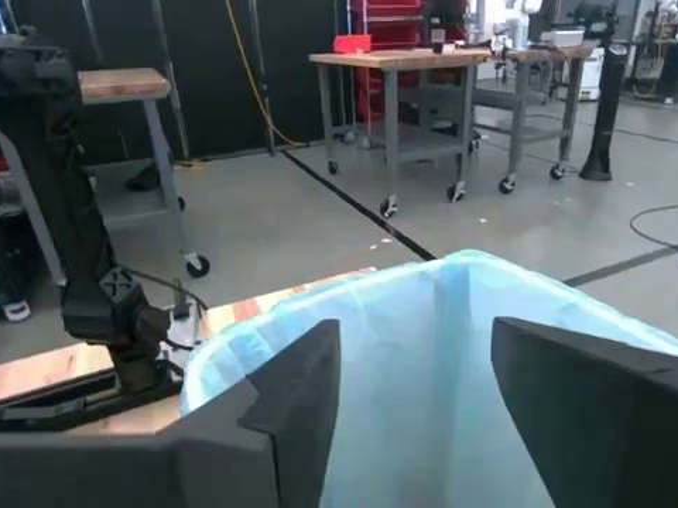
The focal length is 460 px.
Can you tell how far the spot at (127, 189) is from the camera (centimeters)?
268.6 centimeters

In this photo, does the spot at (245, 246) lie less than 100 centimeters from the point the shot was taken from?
no

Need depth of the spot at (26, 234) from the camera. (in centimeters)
257.6 centimeters

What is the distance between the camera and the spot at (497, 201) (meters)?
3.147 meters

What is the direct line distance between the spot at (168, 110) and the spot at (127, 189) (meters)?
1.867 meters

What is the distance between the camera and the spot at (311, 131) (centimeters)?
472.5 centimeters

